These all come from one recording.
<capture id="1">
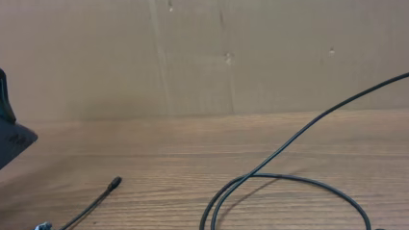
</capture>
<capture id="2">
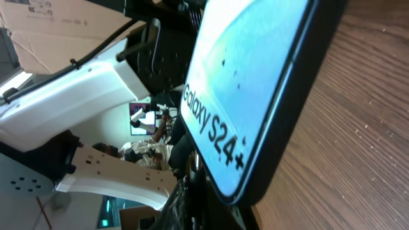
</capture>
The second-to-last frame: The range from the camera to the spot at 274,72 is 0.601 metres.
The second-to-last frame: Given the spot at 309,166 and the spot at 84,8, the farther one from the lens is the spot at 84,8.
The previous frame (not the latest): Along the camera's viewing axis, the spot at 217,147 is 0.531 metres out.
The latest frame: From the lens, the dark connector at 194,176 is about 0.088 metres away.
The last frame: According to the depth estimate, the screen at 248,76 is 0.052 metres from the camera.
